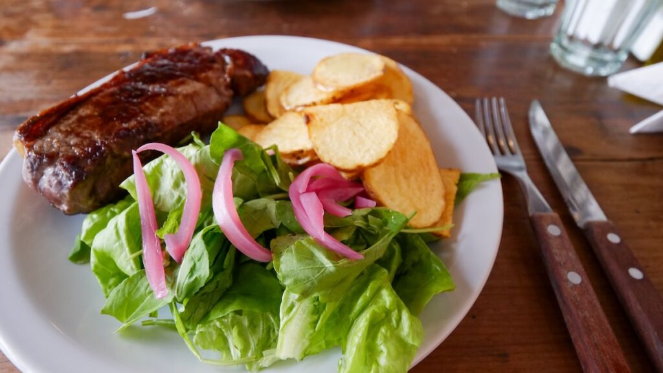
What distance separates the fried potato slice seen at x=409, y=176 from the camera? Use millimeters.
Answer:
Around 319 millimeters.
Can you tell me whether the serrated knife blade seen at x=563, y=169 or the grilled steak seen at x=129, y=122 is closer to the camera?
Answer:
Closer: the grilled steak
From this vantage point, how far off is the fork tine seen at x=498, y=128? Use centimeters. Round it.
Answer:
Close to 41 centimeters.
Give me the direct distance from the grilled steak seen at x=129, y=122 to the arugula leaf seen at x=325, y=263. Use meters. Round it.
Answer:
Estimated: 0.14 meters.
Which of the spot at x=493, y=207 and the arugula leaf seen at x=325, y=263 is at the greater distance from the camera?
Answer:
My answer is the spot at x=493, y=207.
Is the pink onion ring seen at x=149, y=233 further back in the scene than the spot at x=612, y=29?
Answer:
no
